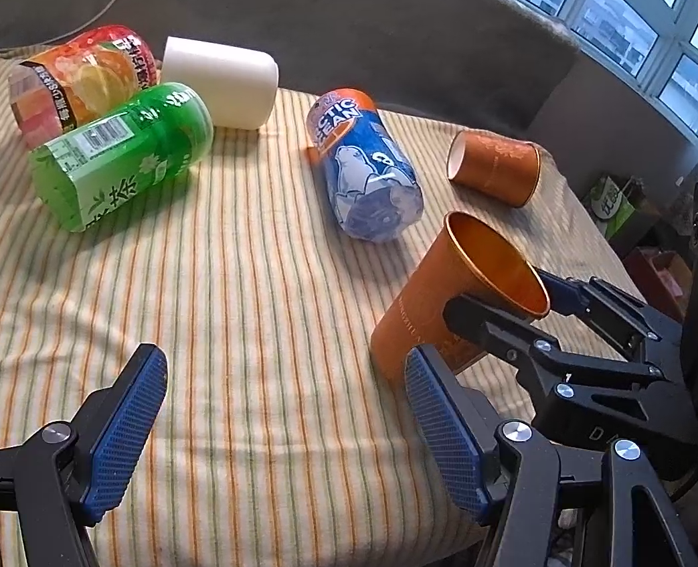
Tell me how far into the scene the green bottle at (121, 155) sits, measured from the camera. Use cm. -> 19.7 centimetres
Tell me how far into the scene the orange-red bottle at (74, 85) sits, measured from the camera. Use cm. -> 19.6 centimetres
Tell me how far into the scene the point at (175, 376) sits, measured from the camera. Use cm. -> 18.8 centimetres
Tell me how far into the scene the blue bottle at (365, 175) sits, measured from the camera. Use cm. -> 26.2 centimetres
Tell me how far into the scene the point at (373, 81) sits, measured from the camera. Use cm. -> 48.3 centimetres
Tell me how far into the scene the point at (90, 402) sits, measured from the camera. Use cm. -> 7.9 centimetres
